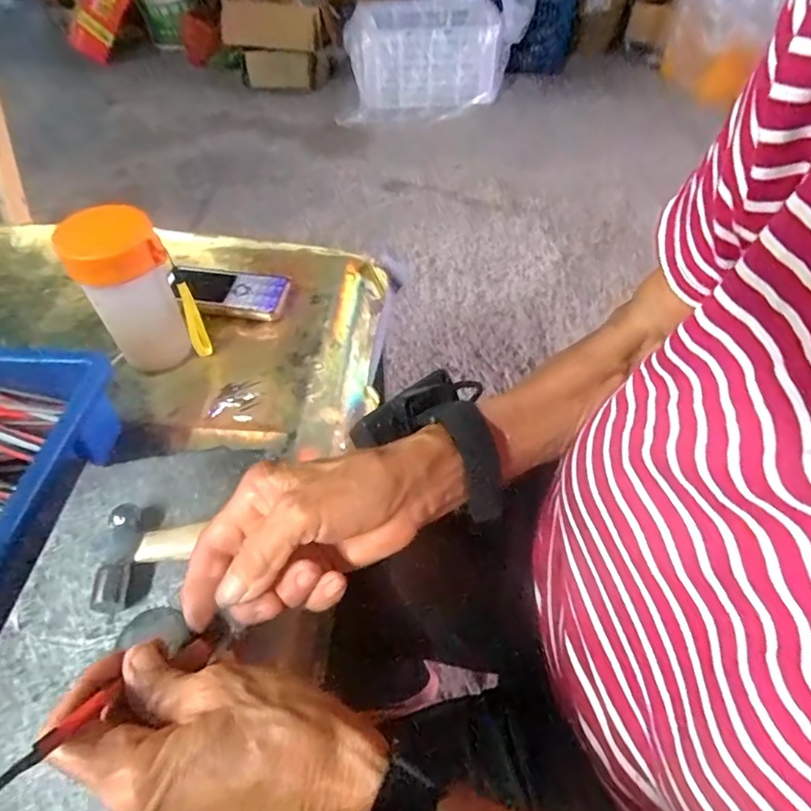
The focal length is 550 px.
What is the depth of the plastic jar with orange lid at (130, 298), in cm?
45.7
